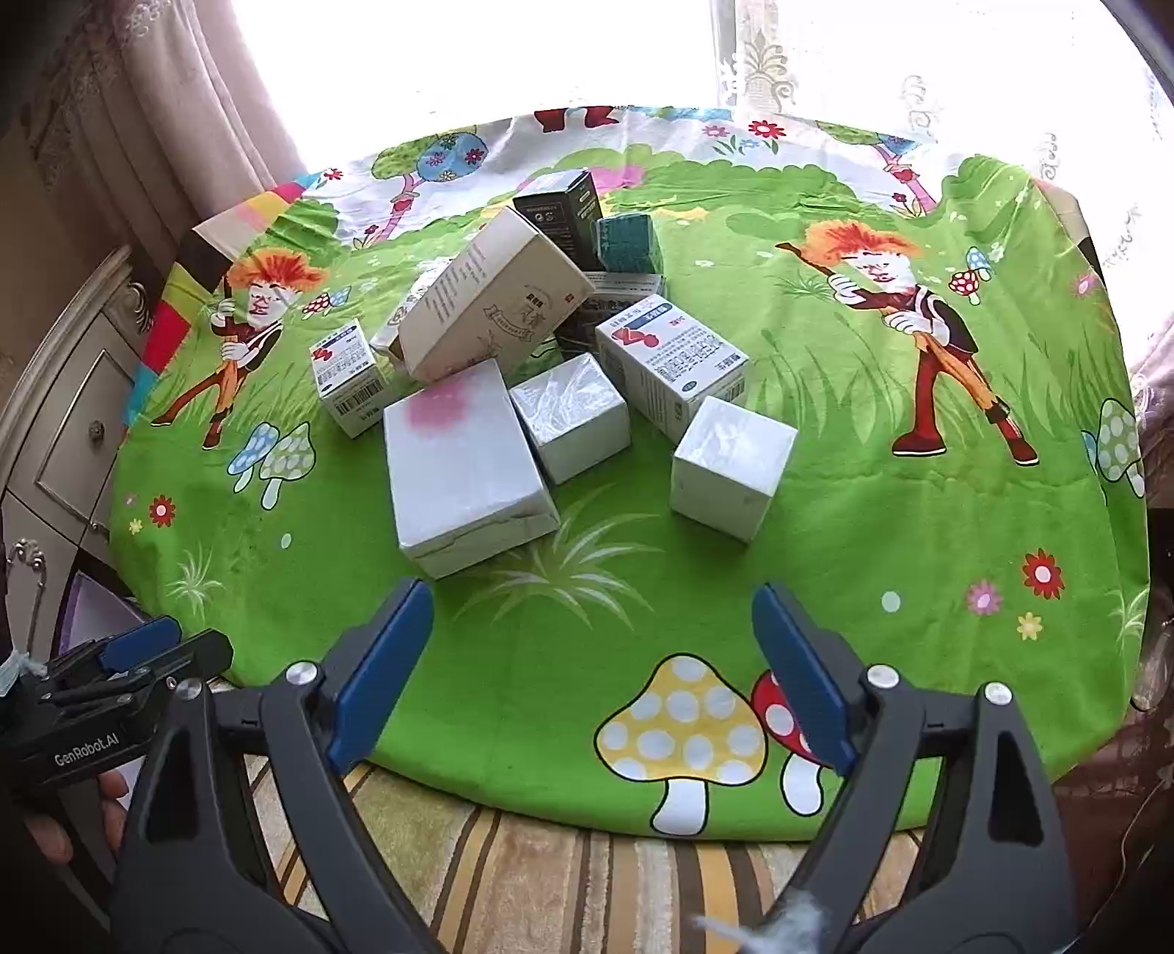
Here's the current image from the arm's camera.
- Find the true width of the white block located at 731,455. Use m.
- roughly 0.039m
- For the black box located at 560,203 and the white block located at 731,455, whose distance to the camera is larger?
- The black box is the more distant one.
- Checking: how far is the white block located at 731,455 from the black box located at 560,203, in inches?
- It comes to 6.9in.
